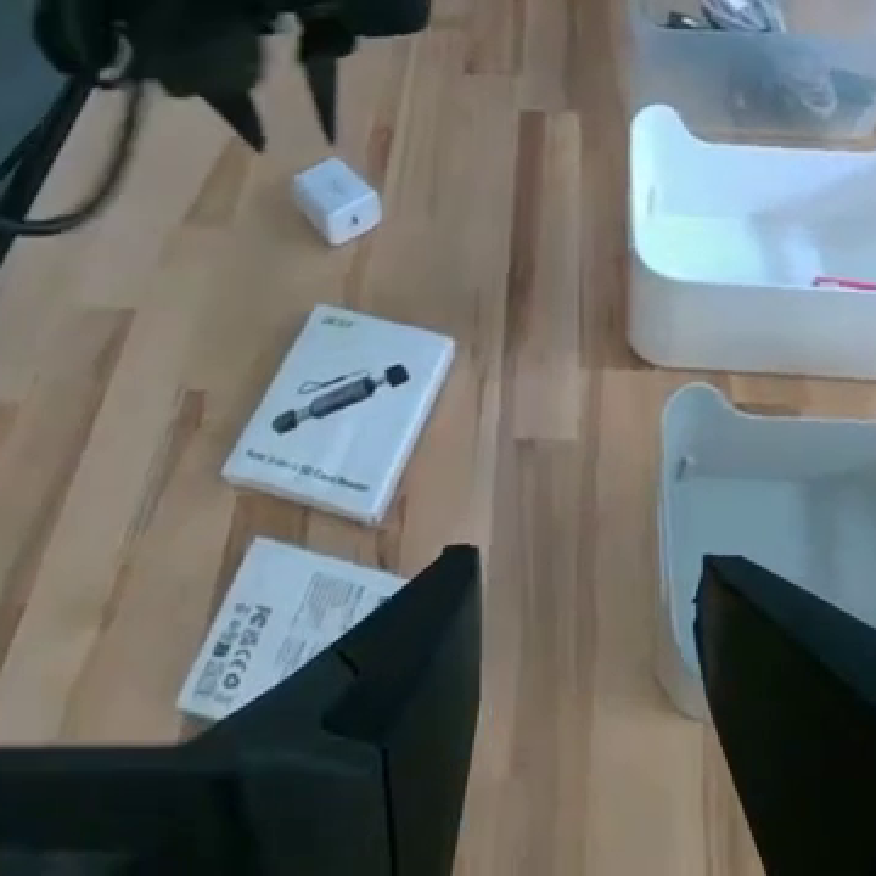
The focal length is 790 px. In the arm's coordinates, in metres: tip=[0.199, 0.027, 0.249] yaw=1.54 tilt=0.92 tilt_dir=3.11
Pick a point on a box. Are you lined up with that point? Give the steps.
Box: at (322, 451)
Going straight down, the gripper lands at: (553, 814)
Error right in the picture ≈ -0.114 m
Error up in the picture ≈ 0.166 m
Picture right, in the arm's axes = (cos(yaw), sin(yaw)) = (cos(1.54), sin(1.54)) = (0.031, 1.000)
Picture up, in the arm's axes = (-sin(yaw), cos(yaw)) = (-1.000, 0.031)
Move = error right · picture right + error up · picture up = -0.114 · (0.031, 1.000) + 0.166 · (-1.000, 0.031) = (-0.170, -0.109) m
New position = tip + move = (0.199, 0.027) + (-0.170, -0.109) = (0.029, -0.082) m
Length of the move = √((-0.170)² + (-0.109)²) = 0.202 m
Lined up (within 0.02 m)? 0.202 ≥ 0.02, so no
